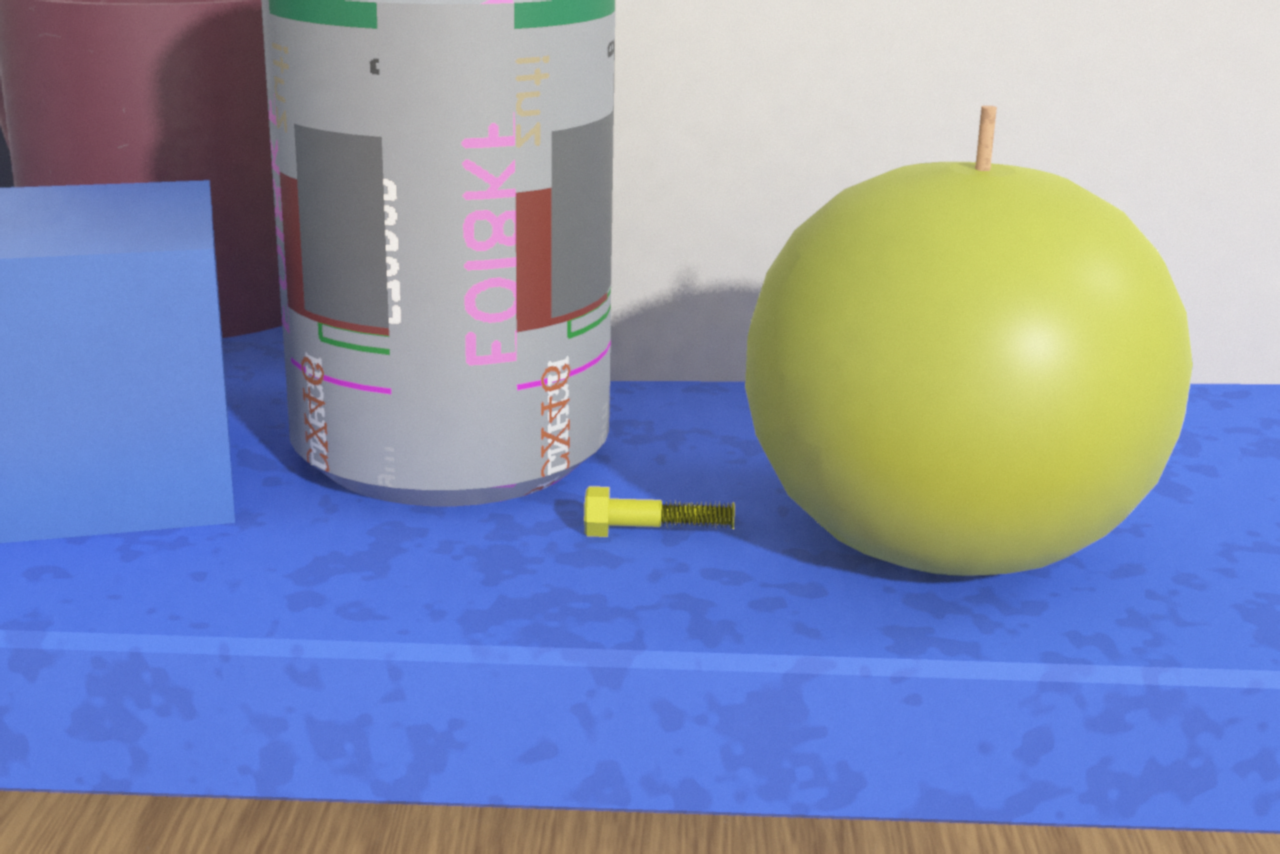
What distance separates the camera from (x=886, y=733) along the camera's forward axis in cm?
25.3

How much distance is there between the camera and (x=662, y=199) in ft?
1.144

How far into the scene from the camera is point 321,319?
286 mm

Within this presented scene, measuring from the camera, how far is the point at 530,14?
0.265 meters

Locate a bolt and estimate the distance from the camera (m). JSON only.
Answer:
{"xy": [647, 513], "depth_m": 0.286}

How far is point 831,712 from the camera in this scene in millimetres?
252

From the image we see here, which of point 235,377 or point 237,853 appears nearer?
point 235,377

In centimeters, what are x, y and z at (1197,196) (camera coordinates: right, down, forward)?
(12.3, -5.1, 35.4)

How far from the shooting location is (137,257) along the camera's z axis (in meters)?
0.269

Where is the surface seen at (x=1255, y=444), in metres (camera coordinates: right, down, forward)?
(0.129, 0.004, 0.336)

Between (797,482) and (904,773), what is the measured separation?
1.94 inches

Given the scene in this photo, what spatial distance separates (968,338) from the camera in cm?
23.9

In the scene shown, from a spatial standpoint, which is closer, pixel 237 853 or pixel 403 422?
pixel 403 422

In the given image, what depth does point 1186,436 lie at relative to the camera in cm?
34.0

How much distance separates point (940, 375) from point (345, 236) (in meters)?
0.106

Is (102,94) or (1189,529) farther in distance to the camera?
(102,94)

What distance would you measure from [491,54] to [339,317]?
54mm

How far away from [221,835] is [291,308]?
4.546 feet
